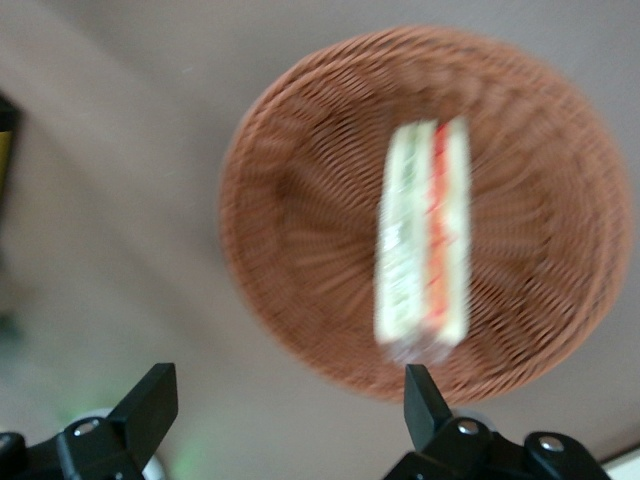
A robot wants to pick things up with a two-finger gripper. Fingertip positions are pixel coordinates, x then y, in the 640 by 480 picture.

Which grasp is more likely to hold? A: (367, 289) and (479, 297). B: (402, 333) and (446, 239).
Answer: A

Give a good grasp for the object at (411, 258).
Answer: [[367, 299], [482, 271]]

